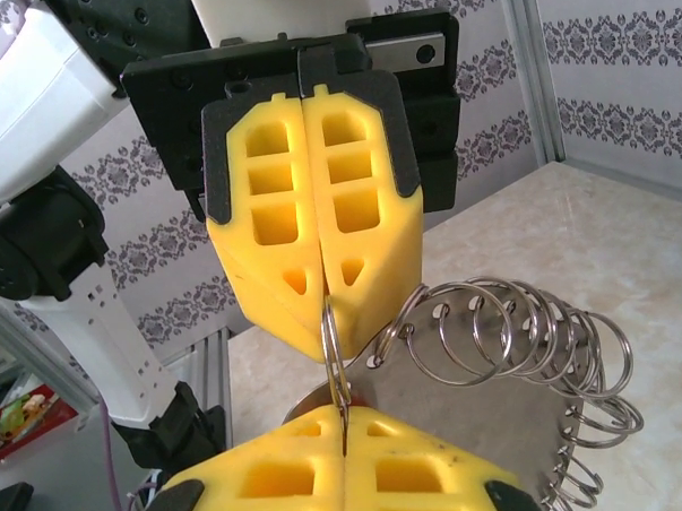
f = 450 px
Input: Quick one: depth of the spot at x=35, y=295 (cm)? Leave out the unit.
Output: 36
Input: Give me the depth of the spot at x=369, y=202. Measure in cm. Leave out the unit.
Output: 11
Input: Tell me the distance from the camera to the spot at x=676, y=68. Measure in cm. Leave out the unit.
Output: 57
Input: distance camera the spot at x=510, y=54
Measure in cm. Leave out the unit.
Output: 80
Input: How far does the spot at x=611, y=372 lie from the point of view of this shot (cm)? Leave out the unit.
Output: 45
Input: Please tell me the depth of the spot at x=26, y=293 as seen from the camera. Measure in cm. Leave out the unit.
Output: 35
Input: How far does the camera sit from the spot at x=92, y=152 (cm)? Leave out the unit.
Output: 69
